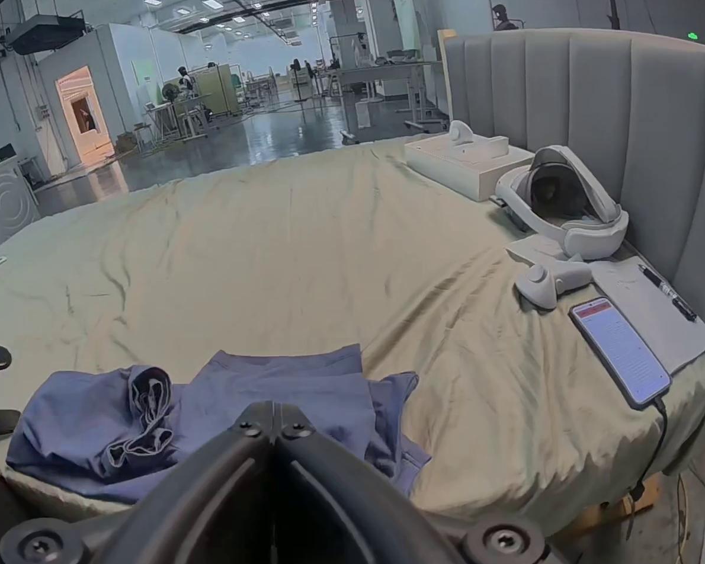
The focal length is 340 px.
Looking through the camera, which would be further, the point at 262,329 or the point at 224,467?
the point at 262,329

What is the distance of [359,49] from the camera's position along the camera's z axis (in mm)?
5661

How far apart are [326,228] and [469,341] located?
358 mm

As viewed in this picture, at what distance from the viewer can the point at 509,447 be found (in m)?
0.269

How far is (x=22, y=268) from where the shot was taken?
2.127ft

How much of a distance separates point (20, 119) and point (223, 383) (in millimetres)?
8378

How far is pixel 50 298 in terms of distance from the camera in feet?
1.638

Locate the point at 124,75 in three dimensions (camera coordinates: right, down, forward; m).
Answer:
(-4.386, -4.254, 4.832)

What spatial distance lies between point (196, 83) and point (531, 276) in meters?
7.110

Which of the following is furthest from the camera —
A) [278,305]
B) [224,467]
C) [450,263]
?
[450,263]

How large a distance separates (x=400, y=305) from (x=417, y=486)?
23.2cm

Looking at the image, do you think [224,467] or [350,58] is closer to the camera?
[224,467]

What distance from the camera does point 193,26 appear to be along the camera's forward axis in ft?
16.651

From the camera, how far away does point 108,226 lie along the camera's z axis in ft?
2.653

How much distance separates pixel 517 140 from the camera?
2.515 ft

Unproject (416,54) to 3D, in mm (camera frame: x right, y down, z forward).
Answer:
(834, -2437, 3151)

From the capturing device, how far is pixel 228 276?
524 millimetres

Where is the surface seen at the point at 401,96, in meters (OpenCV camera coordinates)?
(0.992, -3.164, 5.331)

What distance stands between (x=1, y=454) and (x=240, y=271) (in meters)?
0.459

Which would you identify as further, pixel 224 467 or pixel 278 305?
pixel 278 305

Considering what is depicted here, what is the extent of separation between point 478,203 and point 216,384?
593 mm

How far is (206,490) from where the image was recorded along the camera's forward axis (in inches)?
2.34

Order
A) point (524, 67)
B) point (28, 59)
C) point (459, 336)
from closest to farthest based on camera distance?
point (459, 336), point (524, 67), point (28, 59)
